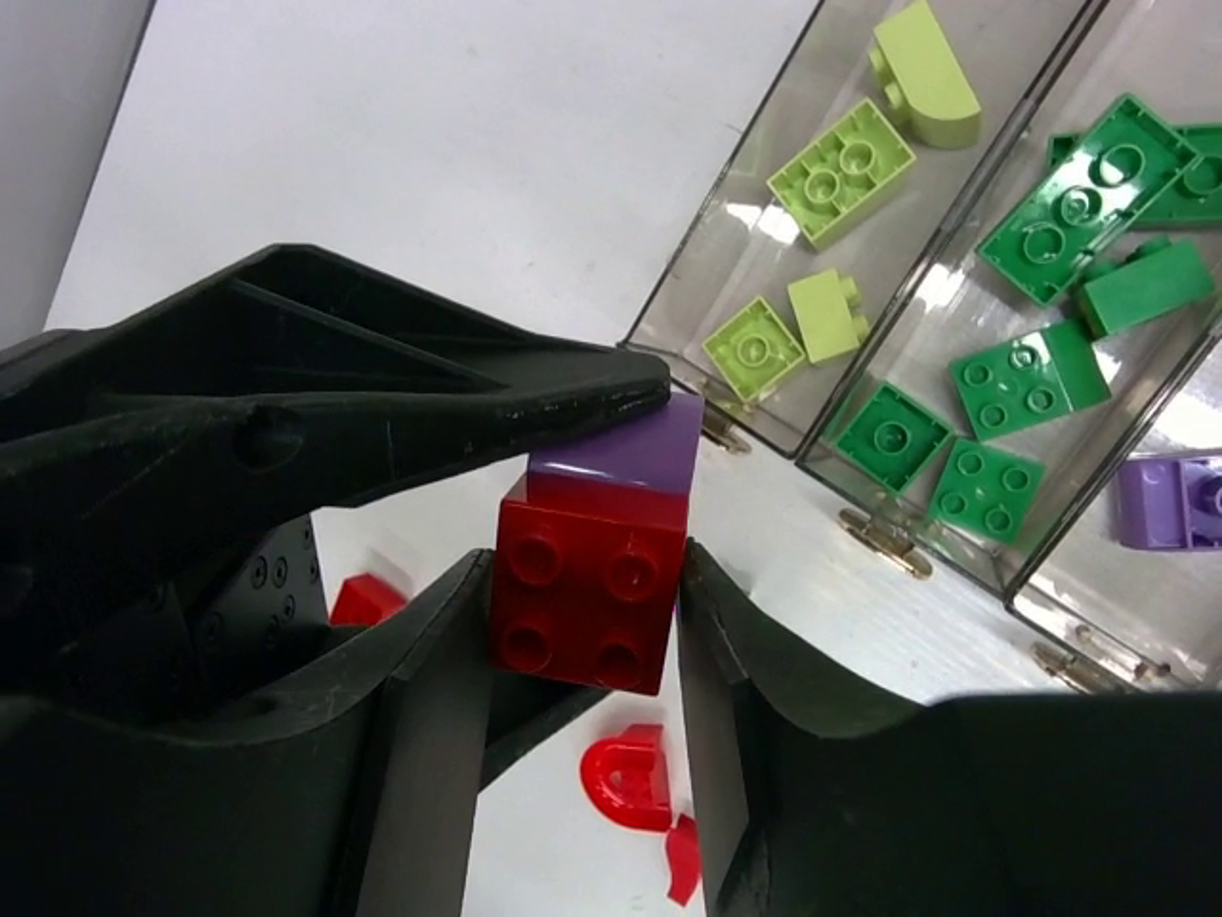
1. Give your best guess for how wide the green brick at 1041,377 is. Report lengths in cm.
3.1 cm
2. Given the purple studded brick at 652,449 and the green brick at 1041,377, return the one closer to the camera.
The purple studded brick
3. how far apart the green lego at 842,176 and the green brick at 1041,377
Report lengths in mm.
106 mm
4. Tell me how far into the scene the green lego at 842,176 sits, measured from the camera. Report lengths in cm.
29.2 cm
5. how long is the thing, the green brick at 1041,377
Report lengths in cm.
4.8 cm
